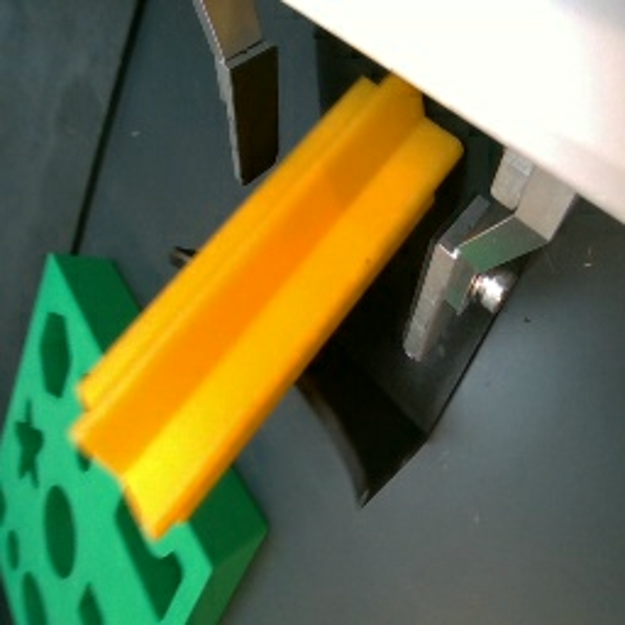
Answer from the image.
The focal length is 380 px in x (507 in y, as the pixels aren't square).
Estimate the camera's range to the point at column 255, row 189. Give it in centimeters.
Estimated at 24.9 centimeters.
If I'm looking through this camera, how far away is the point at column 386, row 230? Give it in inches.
Depth: 5.5 inches.
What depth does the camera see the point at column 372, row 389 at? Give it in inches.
7.3 inches, roughly.
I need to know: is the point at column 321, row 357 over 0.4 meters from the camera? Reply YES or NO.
NO
